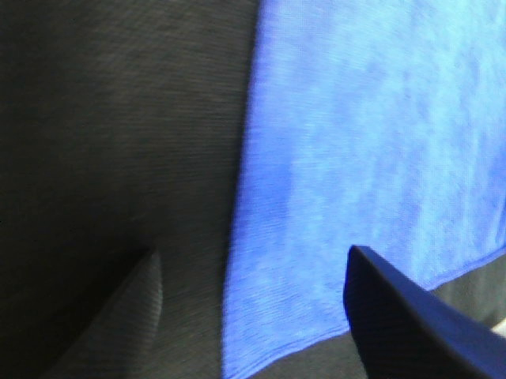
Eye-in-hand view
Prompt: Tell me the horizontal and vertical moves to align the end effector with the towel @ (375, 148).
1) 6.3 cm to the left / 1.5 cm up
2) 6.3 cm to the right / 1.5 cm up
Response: 2

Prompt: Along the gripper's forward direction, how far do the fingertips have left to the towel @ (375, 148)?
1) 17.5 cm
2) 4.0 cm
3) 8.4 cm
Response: 3

